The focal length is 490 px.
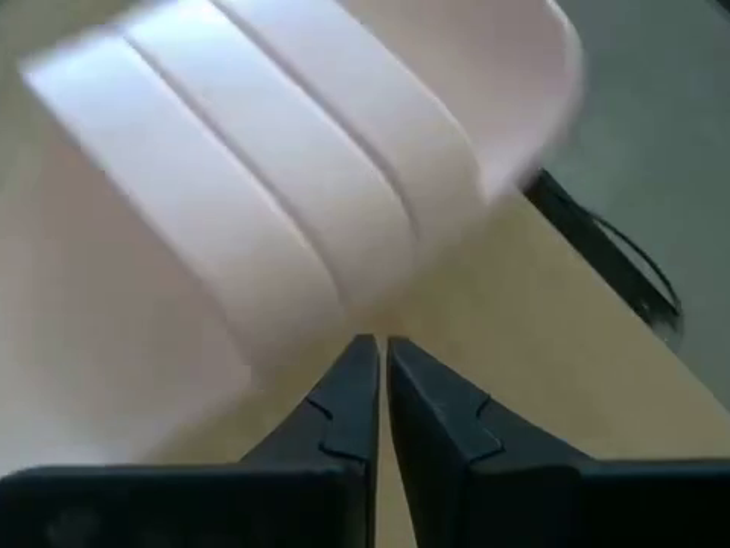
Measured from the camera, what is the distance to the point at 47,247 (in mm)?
142

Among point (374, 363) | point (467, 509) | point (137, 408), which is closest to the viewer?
point (467, 509)

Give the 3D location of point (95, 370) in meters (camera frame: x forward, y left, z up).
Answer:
(0.135, 0.075, -0.027)

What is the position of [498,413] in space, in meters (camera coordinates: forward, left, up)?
(0.072, -0.019, -0.020)

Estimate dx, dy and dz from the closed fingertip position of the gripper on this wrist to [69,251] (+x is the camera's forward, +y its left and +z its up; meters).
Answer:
(0.032, 0.093, 0.025)

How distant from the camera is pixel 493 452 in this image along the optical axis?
0.201 ft

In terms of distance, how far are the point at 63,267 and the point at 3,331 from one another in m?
0.024

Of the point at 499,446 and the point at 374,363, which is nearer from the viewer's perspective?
the point at 499,446

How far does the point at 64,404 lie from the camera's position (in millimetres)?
132

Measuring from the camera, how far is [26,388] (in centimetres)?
13.3

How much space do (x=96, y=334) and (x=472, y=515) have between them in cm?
11.8

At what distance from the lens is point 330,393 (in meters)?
0.076

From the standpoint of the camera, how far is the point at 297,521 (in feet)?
0.115

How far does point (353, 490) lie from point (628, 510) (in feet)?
0.066

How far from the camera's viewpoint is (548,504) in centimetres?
4.4

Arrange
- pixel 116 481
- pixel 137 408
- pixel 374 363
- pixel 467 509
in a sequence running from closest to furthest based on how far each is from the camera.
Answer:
1. pixel 116 481
2. pixel 467 509
3. pixel 374 363
4. pixel 137 408

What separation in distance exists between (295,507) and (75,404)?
12.5 cm

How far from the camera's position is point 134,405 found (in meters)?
0.133

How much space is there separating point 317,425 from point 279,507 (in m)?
0.032

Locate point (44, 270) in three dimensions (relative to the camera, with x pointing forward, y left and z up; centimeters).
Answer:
(14.1, 9.4, 0.1)

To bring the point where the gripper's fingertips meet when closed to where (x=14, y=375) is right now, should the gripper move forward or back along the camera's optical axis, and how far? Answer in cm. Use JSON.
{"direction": "forward", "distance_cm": 2.4}

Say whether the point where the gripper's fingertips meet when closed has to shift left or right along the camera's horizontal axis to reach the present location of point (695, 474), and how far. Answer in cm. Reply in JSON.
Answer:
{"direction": "right", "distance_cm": 1.8}

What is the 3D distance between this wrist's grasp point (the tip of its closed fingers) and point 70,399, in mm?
92

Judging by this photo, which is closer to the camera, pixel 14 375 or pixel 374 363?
pixel 374 363

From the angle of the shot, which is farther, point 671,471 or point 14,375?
point 14,375

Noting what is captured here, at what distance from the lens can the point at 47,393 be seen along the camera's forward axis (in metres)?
0.133
